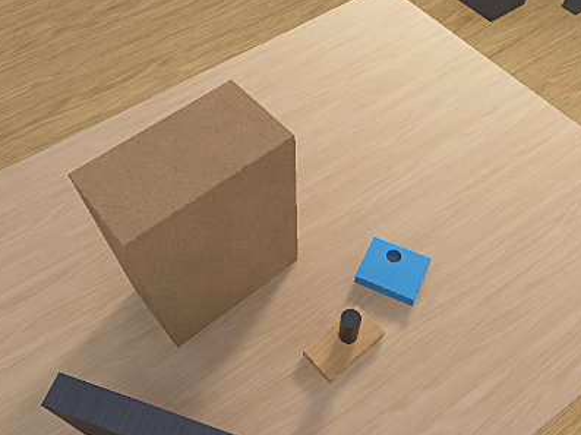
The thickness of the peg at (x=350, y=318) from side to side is 2 cm.
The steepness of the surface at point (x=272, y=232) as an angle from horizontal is 90 degrees.
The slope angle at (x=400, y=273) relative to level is 0 degrees.
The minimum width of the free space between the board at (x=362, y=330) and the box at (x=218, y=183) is 9 cm.
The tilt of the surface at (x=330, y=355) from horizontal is 0 degrees.
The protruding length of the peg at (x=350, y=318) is 4 cm.
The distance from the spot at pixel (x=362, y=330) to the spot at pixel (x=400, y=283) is 7 cm.
